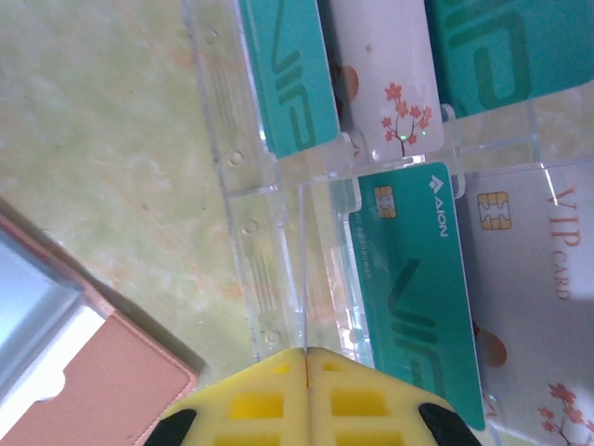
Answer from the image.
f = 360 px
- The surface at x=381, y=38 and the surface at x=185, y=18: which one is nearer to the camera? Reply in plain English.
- Between the surface at x=381, y=38 and the surface at x=185, y=18, the one closer to the camera is the surface at x=381, y=38.
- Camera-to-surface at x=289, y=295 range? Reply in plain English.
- Looking through the camera, the surface at x=289, y=295 is about 0.197 m away.
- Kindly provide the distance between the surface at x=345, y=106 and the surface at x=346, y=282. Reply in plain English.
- The 3D distance between the surface at x=345, y=106 and the surface at x=346, y=282 comes to 0.105 m.
